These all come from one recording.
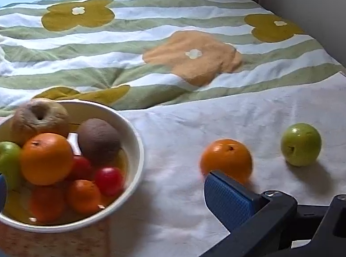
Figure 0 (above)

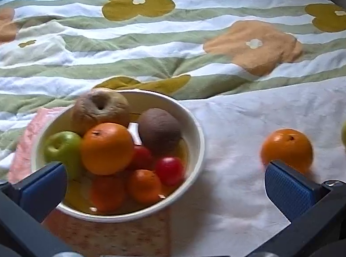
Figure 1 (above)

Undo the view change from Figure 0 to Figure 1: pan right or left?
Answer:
right
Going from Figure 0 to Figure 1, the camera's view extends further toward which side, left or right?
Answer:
left
